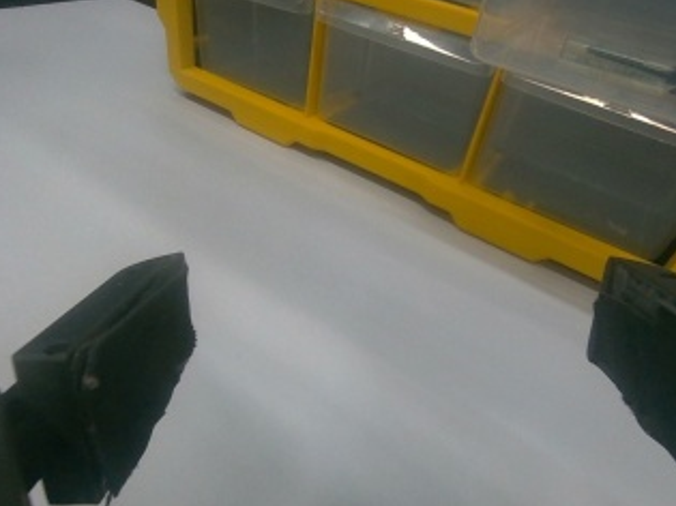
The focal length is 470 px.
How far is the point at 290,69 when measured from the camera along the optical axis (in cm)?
32.6

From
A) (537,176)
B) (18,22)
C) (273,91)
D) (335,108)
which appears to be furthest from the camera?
(18,22)

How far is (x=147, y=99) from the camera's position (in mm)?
378

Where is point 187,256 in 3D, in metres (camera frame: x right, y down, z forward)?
(-0.079, 0.002, 0.245)

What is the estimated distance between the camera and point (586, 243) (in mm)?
260

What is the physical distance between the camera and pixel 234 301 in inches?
8.86

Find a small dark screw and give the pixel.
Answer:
[627,63]

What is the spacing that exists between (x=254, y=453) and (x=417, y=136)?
211 millimetres

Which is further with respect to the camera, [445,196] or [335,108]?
[335,108]

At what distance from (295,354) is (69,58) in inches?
15.03

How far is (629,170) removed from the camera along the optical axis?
235mm

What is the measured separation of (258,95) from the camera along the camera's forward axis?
0.353 meters

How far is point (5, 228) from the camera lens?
24.3 centimetres

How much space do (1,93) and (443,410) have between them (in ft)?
1.279

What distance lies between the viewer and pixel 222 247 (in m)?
0.254

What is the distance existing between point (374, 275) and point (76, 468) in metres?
0.198

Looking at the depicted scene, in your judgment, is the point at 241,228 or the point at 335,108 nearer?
the point at 241,228

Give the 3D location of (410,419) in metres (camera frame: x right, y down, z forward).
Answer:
(0.030, 0.067, 0.189)
